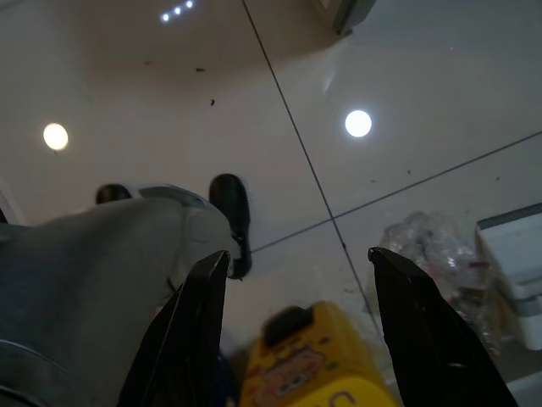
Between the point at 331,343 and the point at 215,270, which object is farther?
the point at 331,343

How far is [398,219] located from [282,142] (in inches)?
10.52

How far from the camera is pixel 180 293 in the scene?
0.087m

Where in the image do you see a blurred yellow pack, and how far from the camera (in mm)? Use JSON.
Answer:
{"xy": [308, 365], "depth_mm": 482}

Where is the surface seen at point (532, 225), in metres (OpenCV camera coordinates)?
(0.468, 0.056, 0.609)

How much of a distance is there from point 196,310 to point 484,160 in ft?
2.358

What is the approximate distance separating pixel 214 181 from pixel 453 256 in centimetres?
47.0

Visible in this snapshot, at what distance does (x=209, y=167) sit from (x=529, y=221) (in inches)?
23.44

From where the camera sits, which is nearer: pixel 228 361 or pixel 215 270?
pixel 215 270

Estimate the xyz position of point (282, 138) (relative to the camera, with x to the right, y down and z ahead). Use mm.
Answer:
(21, -108, 653)

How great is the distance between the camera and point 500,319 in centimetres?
61.8

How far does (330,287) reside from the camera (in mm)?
670

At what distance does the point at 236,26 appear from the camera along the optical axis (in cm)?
64.2

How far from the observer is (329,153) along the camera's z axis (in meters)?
0.654

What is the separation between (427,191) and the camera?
653 millimetres

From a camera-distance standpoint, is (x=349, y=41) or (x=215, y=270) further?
(x=349, y=41)

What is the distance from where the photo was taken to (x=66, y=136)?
65.9 centimetres

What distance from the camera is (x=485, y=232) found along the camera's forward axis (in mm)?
628
